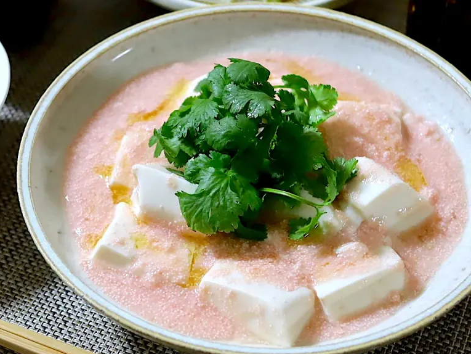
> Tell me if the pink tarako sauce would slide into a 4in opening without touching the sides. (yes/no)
No.
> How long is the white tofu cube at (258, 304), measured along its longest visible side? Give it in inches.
1.8
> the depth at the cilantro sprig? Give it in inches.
17.3
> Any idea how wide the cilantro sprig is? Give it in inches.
3.5
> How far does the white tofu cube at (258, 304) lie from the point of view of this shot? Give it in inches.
16.4
